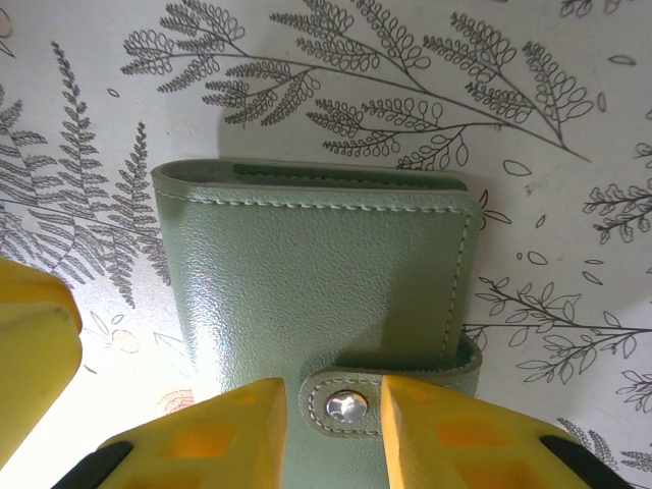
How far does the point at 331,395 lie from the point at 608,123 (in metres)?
0.086

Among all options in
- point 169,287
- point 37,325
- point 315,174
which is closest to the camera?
point 37,325

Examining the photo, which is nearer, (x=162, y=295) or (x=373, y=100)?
(x=373, y=100)

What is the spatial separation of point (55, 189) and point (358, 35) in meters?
0.099

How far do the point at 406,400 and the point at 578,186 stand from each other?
0.200 feet

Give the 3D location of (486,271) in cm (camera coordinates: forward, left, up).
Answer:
(10.1, -4.0, -0.7)

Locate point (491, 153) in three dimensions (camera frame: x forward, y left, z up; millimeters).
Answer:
(90, -37, 21)

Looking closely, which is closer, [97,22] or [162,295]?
[97,22]

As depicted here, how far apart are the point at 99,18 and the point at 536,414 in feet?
0.520

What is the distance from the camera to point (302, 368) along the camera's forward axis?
9.7 cm

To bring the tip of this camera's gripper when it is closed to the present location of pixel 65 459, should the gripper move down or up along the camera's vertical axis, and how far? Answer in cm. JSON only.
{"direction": "down", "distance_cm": 6.3}

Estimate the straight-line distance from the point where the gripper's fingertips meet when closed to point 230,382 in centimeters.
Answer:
2.8

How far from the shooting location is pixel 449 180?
0.303 feet

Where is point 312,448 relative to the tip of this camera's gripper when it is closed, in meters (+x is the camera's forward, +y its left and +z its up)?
(0.013, 0.006, -0.020)

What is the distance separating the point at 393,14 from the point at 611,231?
2.73 inches

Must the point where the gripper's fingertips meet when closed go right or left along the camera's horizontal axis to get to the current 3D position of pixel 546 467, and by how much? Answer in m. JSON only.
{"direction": "right", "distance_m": 0.029}

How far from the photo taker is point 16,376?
70 millimetres

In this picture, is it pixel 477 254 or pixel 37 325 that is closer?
pixel 37 325

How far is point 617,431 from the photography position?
0.371 ft

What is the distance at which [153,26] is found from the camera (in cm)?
9.4

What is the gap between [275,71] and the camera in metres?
0.092

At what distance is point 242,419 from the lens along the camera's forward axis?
0.231ft

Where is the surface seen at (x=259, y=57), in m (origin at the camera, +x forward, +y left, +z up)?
(0.092, 0.016, 0.043)

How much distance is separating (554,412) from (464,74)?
9.7 centimetres

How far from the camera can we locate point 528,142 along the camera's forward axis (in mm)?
87

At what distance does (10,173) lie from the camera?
0.120m

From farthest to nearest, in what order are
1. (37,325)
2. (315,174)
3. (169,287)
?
(169,287) > (315,174) > (37,325)
